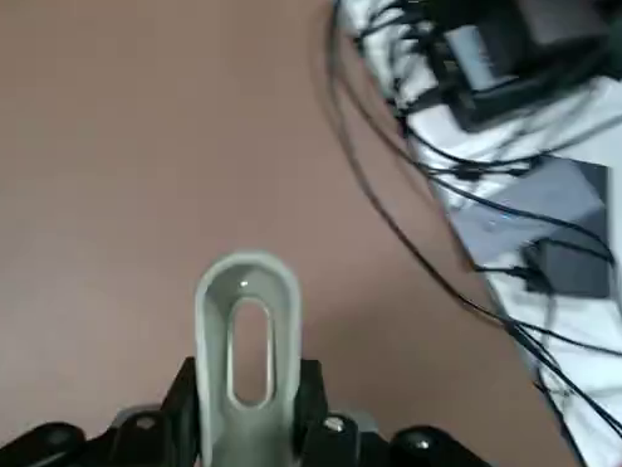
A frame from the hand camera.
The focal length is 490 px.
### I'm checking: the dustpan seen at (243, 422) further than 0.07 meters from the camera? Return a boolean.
True

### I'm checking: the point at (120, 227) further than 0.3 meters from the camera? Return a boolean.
True

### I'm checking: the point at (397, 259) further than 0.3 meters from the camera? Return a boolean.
True

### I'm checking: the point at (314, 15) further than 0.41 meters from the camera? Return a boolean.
True

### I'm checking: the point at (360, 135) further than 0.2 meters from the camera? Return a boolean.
True

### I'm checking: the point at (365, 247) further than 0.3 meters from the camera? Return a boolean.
True

